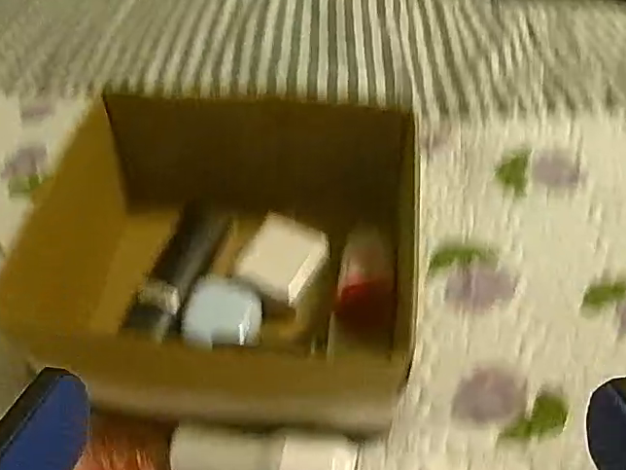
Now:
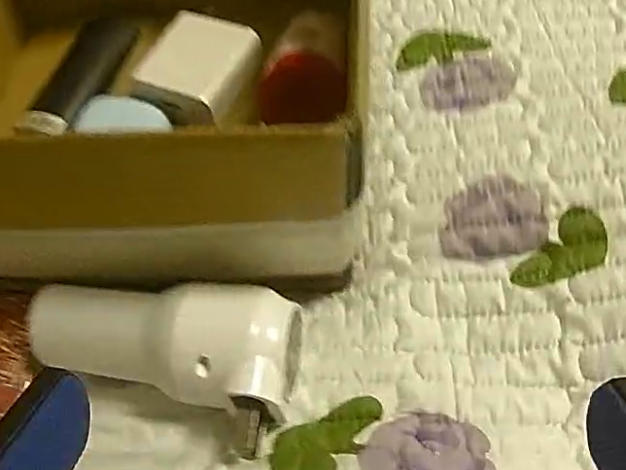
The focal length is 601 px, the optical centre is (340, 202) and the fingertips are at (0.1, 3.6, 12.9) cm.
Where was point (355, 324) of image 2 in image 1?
[392, 461]
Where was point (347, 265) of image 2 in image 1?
[389, 422]
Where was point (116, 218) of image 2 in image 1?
[245, 392]
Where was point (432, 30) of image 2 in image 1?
[456, 237]
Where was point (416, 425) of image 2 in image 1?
out of view
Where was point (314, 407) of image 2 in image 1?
out of view
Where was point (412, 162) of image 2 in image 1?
[435, 348]
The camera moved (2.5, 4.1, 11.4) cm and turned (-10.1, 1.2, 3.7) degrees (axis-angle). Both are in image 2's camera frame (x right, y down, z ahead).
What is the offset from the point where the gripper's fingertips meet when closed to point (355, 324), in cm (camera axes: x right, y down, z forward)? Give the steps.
Match in image 1: (392, 461)
Lens distortion: too large to triangulate
Depth by eye ≈ 22.4 cm
Right of the camera = (x − centre x) × depth ÷ focal length = (355 − 340) × 22.4 ÷ 601 = 0.6 cm
Down from the camera = (y − centre y) × depth ÷ focal length = (324 − 202) × 22.4 ÷ 601 = 4.5 cm
Offset = (right, down, depth) − fingertips = (0.6, 4.5, 22.4) − (0.1, 3.6, 12.9) = (0.5, 0.9, 9.5) cm
Between the fingers? no
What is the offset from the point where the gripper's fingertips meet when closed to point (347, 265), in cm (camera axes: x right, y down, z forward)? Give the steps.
Match in image 1: (389, 422)
Lens distortion: too large to triangulate
Depth by eye ≈ 22.8 cm
Right of the camera = (x − centre x) × depth ÷ focal length = (347 − 340) × 22.8 ÷ 601 = 0.3 cm
Down from the camera = (y − centre y) × depth ÷ focal length = (265 − 202) × 22.8 ÷ 601 = 2.4 cm
Offset = (right, down, depth) − fingertips = (0.3, 2.4, 22.8) − (0.1, 3.6, 12.9) = (0.2, -1.2, 9.9) cm
Between the fingers? no
